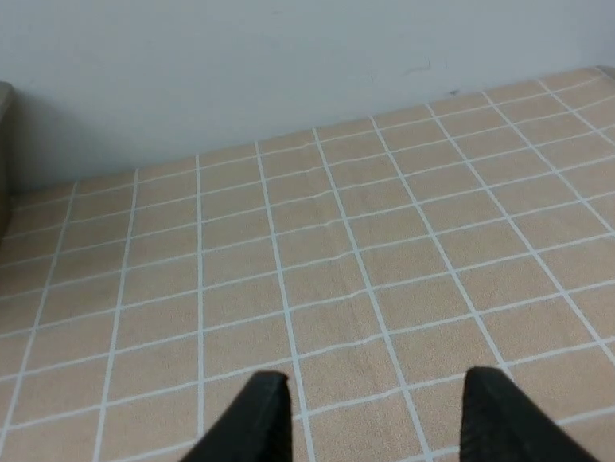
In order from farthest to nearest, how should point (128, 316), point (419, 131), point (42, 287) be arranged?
1. point (419, 131)
2. point (42, 287)
3. point (128, 316)

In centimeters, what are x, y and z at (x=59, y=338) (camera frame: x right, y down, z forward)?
(-14.1, 6.1, 42.1)

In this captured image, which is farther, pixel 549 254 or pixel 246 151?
pixel 246 151

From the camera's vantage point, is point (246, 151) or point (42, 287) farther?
point (246, 151)

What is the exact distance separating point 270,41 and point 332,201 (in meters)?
0.151

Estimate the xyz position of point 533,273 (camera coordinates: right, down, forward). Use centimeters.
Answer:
(12.5, 2.4, 39.5)

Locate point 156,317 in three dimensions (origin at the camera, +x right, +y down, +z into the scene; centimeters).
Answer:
(-8.7, 5.0, 42.2)

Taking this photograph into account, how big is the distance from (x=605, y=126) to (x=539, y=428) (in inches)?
19.06

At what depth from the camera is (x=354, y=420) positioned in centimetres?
32.9

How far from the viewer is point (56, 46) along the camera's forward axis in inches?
21.42

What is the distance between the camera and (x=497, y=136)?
537 mm

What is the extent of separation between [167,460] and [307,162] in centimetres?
28.3

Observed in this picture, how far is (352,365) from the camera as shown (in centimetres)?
35.9

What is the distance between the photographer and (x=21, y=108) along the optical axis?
1.850ft

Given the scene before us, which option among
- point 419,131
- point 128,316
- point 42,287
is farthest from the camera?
point 419,131

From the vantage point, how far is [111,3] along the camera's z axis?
534 millimetres

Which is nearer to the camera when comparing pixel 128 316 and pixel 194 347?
pixel 194 347

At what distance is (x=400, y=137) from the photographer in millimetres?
564

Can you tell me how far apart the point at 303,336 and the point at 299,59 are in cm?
27.2

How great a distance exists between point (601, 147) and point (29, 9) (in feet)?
1.367

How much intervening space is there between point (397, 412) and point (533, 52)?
391 mm

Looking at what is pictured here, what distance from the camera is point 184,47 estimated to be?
55.7cm

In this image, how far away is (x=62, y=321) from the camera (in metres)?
0.435
